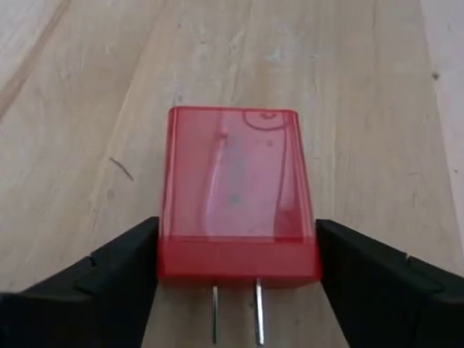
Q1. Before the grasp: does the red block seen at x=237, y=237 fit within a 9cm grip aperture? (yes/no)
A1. Yes

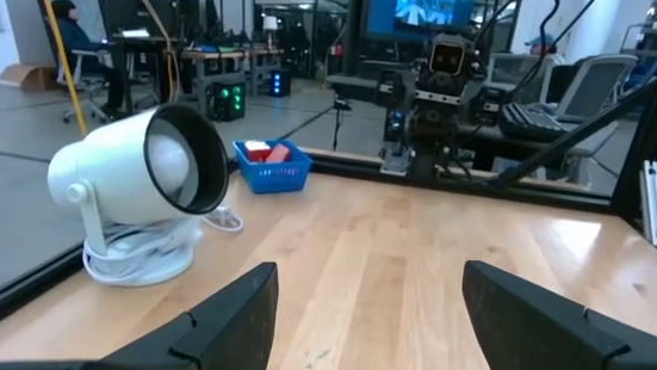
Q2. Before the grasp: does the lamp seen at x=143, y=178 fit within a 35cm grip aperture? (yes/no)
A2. Yes

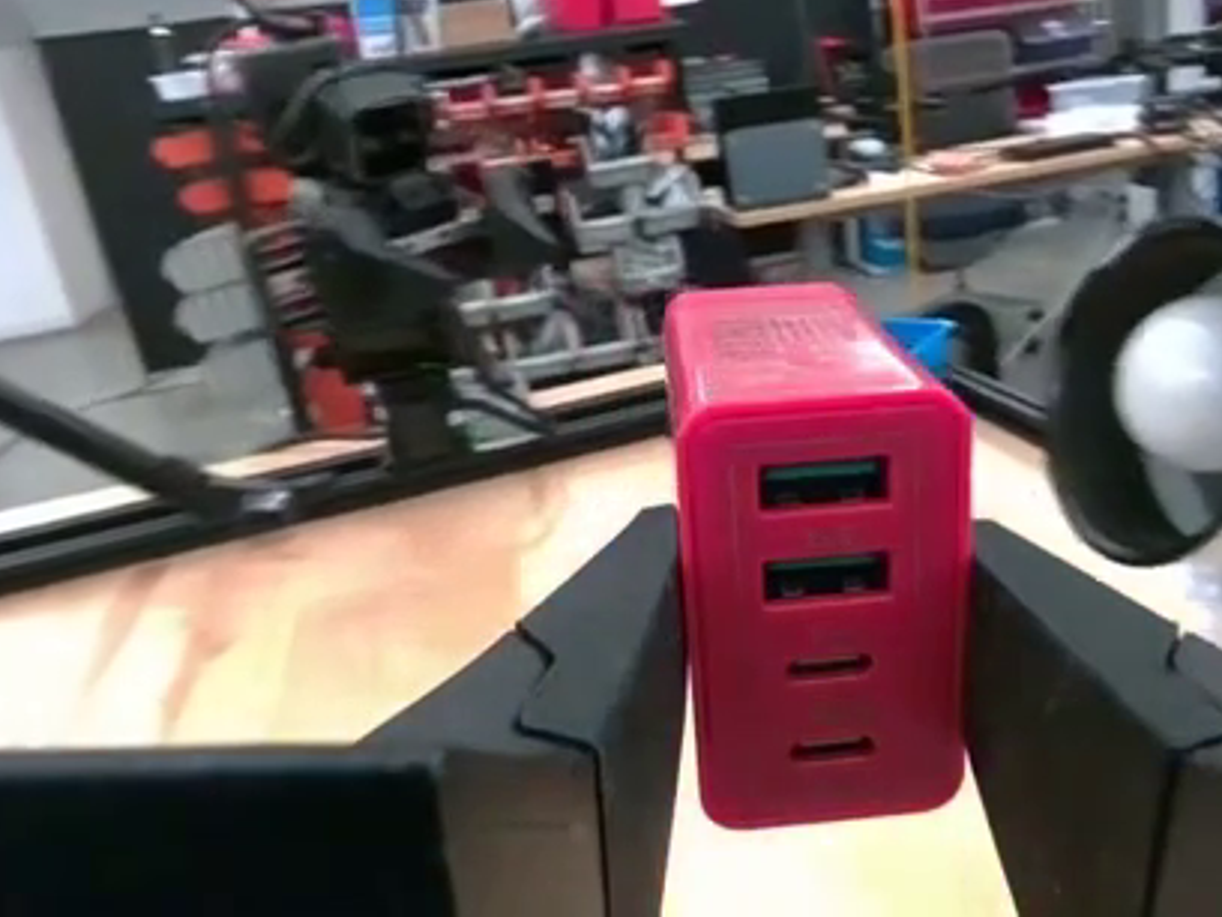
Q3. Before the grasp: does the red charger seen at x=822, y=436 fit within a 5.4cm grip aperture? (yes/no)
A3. Yes

